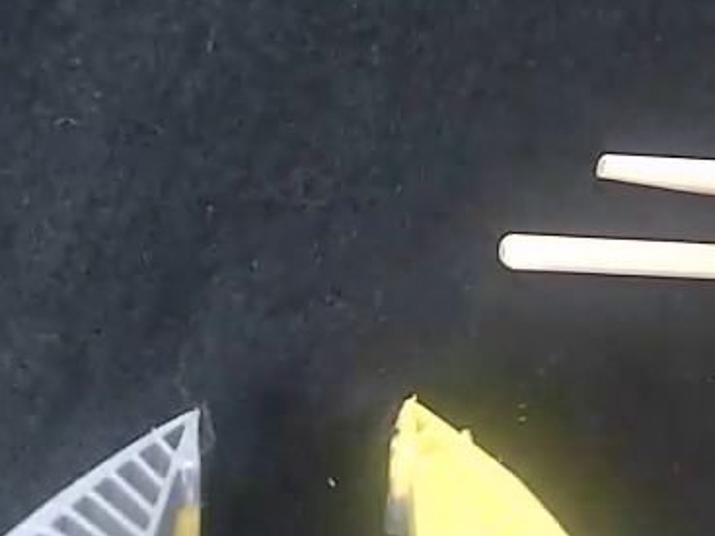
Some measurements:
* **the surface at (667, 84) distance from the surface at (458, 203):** 4 cm
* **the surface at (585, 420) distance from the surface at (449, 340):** 3 cm
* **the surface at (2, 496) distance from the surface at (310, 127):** 8 cm
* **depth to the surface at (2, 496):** 14 cm
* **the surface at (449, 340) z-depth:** 15 cm
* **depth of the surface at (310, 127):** 15 cm
